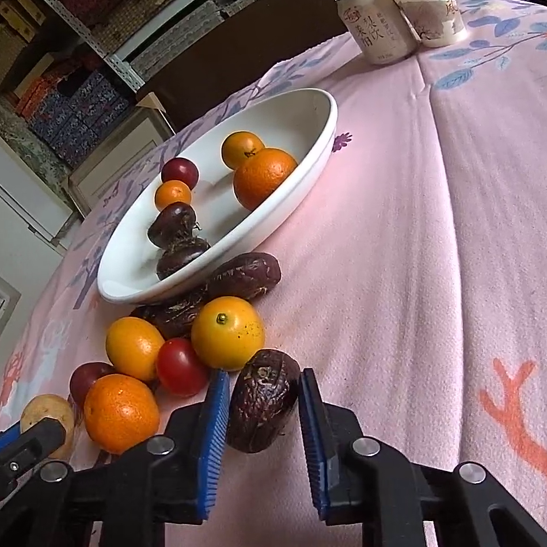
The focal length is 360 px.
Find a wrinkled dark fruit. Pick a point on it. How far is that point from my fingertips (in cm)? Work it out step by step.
Where the fingertips would meet: at (267, 387), depth ≈ 12.9 cm
Wrinkled dark fruit: at (262, 407), depth ≈ 12.1 cm
Forward = object depth - fingertip depth = 12.1 - 12.9 = -0.8 cm
Right of the fingertips ≈ -0.2 cm
Down from the fingertips ≈ 0.5 cm
Straight-line distance = √(forward² + right² + down²) = √((-0.8)² + (-0.2)² + 0.5²) = 1.0 cm
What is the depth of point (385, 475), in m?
0.07
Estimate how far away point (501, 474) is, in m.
0.08
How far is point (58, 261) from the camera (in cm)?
139.0
